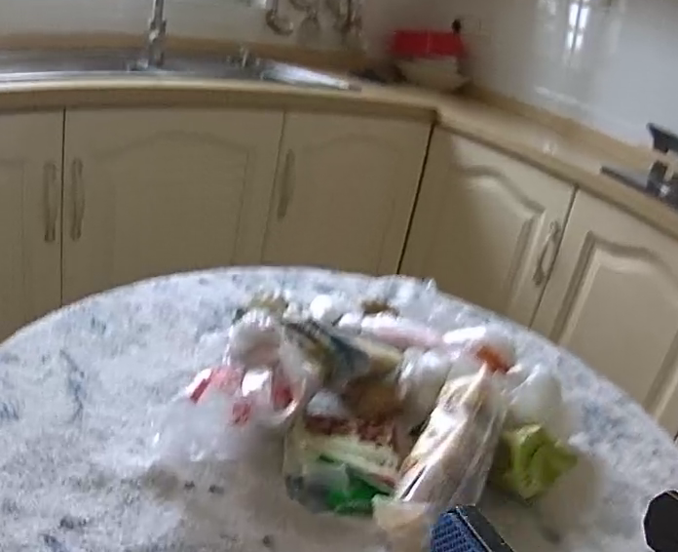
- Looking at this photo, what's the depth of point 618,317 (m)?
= 1.134
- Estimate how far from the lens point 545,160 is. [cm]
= 120.8
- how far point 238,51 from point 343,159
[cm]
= 53.4
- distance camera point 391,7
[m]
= 1.817
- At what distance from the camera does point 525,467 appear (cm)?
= 40.3
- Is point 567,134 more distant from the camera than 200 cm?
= nope
